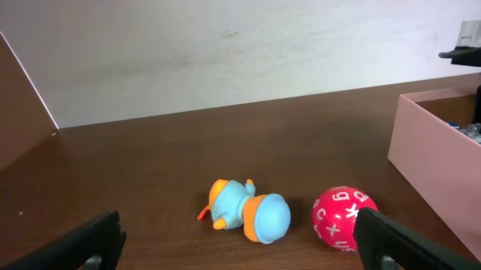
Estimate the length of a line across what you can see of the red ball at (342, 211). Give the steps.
Physical size ≈ 6.2 cm
Endpoints: (327, 243), (355, 188)
Size in the image = √((355 - 327)² + (243 - 188)²) = 62 px
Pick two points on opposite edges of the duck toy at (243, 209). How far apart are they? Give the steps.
Physical size ≈ 9.9 cm
Endpoints: (209, 193), (286, 229)
Size in the image = √((286 - 209)² + (229 - 193)²) = 85 px
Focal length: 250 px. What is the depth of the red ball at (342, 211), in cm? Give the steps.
Distance = focal length · physical size / size in the image = 250 · 6.2 / 62 = 25.0 cm
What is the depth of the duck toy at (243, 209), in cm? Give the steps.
Distance = focal length · physical size / size in the image = 250 · 9.9 / 85 = 29.1 cm
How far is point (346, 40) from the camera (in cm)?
54.7
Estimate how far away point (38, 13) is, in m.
0.54
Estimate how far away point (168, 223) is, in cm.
32.3
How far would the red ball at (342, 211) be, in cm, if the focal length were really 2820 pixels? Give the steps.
Distance = focal length · physical size / size in the image = 2820 · 6.2 / 62 = 282.0 cm
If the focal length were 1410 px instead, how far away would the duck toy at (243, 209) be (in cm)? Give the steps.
Distance = focal length · physical size / size in the image = 1410 · 9.9 / 85 = 164.2 cm
